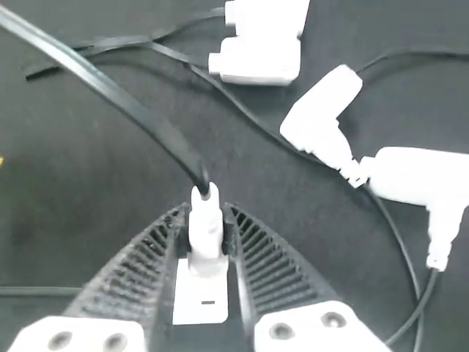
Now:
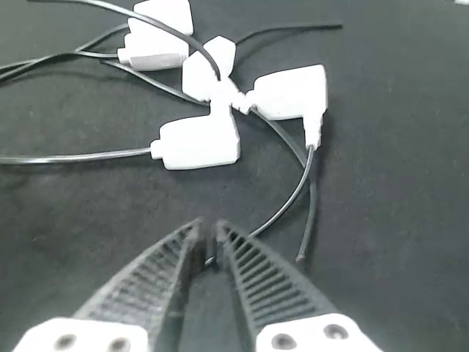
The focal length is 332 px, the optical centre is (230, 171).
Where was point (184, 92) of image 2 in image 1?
[280, 133]
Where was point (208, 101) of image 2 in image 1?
[309, 153]
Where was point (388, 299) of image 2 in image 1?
out of view
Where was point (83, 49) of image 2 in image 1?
[163, 38]
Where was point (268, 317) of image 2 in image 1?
on the gripper
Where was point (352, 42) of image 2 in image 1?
out of view
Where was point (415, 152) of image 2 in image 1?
out of view
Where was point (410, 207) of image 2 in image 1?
out of view
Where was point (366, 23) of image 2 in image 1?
out of view
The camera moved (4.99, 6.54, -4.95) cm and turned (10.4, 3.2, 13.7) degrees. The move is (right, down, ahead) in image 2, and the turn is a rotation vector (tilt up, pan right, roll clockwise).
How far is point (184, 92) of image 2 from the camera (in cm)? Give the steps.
In image 1: (280, 133)
Lens distortion: small
Without the rotation = (280, 133) rotated by (-10.4, -3.2, -13.7) degrees = (258, 185)
Parallax in y = 185 − 92 = 93 px
Pixels from centre = 185 − 171 = 14 px
Depth = (focal length × move down − pixels from centre × move ahead) ÷ parallax = (332 × 6.54 − 14 × (-4.95)) ÷ 93 = (2171.28 − (-69.3)) ÷ 93 = 2240.58 ÷ 93 = 24.1 cm
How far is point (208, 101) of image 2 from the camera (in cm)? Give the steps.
In image 1: (309, 153)
Lens distortion: small
Without the rotation = (309, 153) rotated by (-10.4, -3.2, -13.7) degrees = (291, 197)
Parallax in y = 197 − 101 = 96 px
Pixels from centre = 197 − 171 = 26 px
Depth = (focal length × move down − pixels from centre × move ahead) ÷ parallax = (332 × 6.54 − 26 × (-4.95)) ÷ 96 = (2171.28 − (-128.7)) ÷ 96 = 2299.98 ÷ 96 = 24.0 cm
